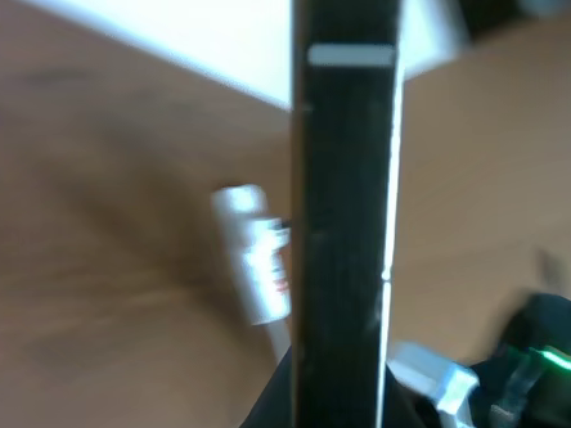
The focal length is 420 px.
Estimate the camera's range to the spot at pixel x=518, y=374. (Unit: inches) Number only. 9.0
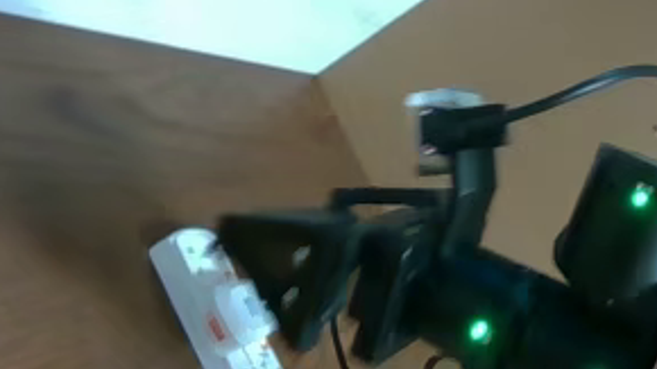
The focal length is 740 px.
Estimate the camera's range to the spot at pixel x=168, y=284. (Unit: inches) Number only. 23.3
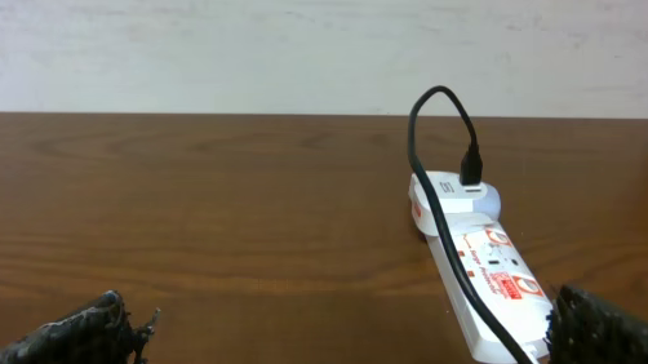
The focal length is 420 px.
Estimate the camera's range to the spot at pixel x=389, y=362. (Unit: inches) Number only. 10.7
